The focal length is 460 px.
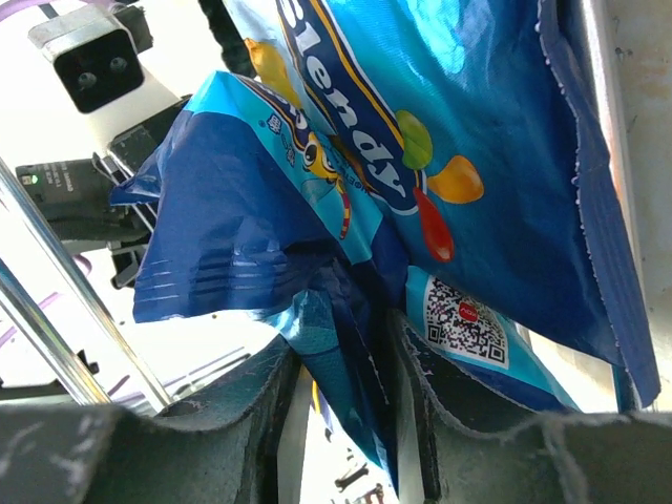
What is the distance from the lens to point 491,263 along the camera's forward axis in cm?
10.4

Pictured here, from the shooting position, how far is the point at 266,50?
15.4cm

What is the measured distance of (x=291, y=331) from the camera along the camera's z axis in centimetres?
11.2

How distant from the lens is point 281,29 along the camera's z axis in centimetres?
12.7

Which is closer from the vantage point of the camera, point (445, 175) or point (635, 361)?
point (635, 361)

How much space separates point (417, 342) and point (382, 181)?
0.046m

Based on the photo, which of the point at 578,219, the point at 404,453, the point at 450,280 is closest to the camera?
the point at 578,219

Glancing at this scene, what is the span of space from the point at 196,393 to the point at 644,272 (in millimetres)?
127

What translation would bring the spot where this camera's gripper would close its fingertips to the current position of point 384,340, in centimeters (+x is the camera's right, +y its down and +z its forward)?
(0.9, 0.3, -2.5)

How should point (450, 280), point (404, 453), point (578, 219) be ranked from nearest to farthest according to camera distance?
point (578, 219), point (404, 453), point (450, 280)

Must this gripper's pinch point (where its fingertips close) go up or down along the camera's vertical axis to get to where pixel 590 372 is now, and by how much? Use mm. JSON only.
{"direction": "down", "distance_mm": 28}

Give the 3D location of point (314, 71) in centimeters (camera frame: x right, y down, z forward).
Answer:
(-0.5, -4.6, 11.7)

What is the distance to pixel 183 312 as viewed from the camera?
0.105 metres

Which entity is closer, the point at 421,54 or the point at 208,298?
the point at 421,54

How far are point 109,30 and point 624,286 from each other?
27.0 centimetres

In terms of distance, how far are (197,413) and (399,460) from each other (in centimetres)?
6.2

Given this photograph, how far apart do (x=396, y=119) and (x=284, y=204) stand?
33 mm

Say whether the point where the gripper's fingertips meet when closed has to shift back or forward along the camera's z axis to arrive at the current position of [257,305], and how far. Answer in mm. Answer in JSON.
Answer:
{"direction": "back", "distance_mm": 42}

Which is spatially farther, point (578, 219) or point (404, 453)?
point (404, 453)

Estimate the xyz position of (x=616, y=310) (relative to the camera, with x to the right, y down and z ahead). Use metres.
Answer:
(0.051, 0.011, 0.079)

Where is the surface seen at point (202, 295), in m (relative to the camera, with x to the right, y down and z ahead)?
(-0.030, 0.010, 0.105)

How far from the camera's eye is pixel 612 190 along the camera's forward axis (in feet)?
0.248

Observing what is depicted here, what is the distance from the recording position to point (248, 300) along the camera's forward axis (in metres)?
0.107

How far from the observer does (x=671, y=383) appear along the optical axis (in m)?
0.138

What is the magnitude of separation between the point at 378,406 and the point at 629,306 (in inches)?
2.63

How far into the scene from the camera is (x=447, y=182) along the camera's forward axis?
0.104 meters

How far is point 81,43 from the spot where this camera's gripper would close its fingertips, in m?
0.209
